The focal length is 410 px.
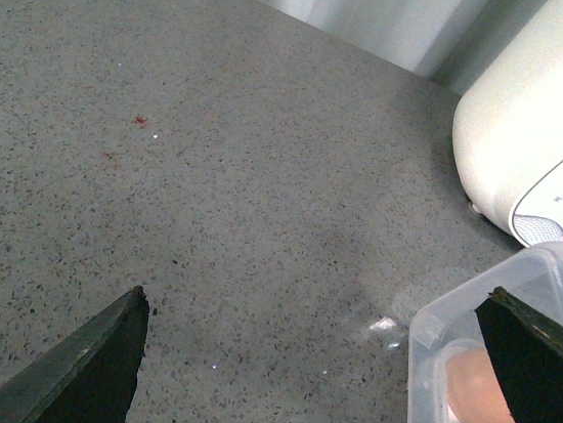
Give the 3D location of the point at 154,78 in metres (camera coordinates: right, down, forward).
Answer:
(-0.110, -0.115, 0.351)

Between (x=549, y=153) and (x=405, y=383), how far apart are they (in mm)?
192

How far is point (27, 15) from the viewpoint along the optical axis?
1.136 ft

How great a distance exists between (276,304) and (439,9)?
1.376ft

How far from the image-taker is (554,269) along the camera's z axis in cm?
15.0

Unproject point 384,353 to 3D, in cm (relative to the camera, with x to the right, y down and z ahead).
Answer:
(6.4, 8.8, 25.2)

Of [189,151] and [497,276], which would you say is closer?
[497,276]

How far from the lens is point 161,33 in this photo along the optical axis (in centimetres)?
40.0

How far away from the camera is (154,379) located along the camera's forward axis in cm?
19.9

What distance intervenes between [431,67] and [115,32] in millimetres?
382

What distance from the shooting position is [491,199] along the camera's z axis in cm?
33.9

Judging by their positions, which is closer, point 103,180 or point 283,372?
point 283,372

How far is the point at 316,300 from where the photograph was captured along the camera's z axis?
261 mm

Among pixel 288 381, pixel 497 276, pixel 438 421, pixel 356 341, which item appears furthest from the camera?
pixel 356 341

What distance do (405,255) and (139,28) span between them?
1.062 ft

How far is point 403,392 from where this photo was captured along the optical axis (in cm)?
23.9

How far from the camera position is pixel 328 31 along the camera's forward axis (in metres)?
0.529

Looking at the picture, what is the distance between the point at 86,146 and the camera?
277mm

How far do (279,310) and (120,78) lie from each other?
0.762 feet

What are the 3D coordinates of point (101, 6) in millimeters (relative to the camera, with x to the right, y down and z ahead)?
(-174, -199, 394)

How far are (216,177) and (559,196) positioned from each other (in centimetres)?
25.3

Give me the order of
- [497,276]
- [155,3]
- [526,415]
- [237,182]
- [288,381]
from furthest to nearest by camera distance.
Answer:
[155,3] → [237,182] → [288,381] → [497,276] → [526,415]

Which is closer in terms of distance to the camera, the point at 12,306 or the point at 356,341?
the point at 12,306
